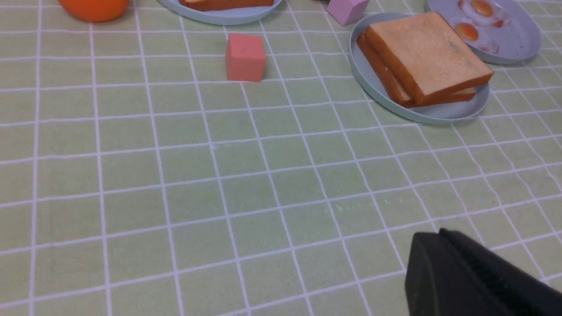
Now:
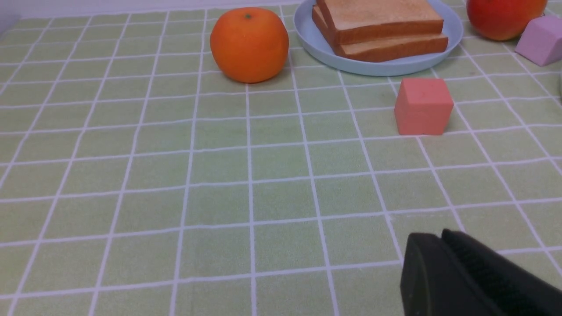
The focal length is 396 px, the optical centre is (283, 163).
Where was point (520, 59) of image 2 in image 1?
[329, 18]
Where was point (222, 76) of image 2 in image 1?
[65, 13]
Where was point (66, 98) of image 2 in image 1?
out of view
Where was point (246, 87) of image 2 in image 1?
[90, 25]
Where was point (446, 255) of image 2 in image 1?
on the gripper
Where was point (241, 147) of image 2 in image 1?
[86, 86]
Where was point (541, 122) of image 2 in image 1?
[332, 74]
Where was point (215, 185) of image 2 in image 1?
[64, 121]
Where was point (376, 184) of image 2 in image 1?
[204, 121]
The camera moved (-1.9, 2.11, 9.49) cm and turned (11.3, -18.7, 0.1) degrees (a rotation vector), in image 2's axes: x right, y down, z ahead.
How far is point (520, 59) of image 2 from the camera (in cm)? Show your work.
Same point in image 1: (329, 18)
Lens distortion: small
Corrected for the turn = (329, 18) rotated by (-11.3, 18.7, -0.1) degrees = (464, 93)
Parallax in x = 464 − 520 = -56 px
Pixels from centre = 464 − 283 = 181 px
Depth = (focal length × move right − pixels from centre × move ahead) ÷ parallax = (396 × (-1.9) − 181 × 9.49) ÷ (-56) = (-752.4 − 1717.69) ÷ (-56) = -2470.09 ÷ (-56) = 44.1 cm
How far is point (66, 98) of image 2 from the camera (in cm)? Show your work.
Same point in image 1: out of view, so can't triangulate
Depth ≈ 39.7 cm
